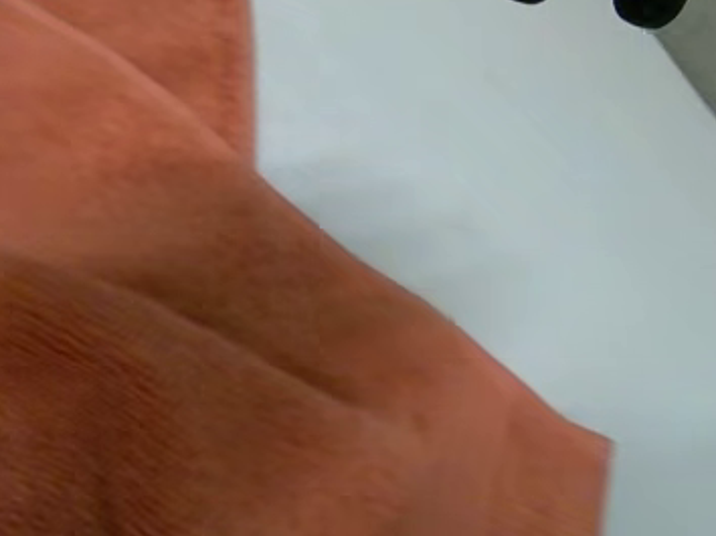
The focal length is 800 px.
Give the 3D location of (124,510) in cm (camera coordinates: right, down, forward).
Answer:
(-4.8, 4.9, 16.6)

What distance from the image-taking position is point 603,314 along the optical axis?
376 millimetres

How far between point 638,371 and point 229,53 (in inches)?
8.95

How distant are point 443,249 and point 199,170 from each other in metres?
0.119

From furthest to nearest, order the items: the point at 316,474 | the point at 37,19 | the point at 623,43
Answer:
1. the point at 623,43
2. the point at 37,19
3. the point at 316,474

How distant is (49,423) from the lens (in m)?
0.165

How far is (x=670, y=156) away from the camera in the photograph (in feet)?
1.697

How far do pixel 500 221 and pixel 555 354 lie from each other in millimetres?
65

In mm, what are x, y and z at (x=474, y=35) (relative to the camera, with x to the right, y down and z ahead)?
(66, -132, 446)

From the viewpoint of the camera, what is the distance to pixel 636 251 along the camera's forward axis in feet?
1.394

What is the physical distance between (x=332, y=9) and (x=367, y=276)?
161mm

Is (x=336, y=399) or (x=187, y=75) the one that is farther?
(x=187, y=75)

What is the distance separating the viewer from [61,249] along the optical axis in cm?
20.3

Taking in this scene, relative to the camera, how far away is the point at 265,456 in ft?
0.635

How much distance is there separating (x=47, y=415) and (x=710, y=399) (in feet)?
1.071

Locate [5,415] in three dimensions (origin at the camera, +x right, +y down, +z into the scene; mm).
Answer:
(-72, 30, 161)

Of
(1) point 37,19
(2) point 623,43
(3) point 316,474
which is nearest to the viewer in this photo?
(3) point 316,474

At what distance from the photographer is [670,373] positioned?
0.384 metres

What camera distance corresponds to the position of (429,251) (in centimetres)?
32.5

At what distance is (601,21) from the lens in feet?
1.883

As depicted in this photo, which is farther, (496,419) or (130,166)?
(496,419)

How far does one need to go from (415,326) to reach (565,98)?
0.249 meters

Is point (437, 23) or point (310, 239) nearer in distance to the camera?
point (310, 239)
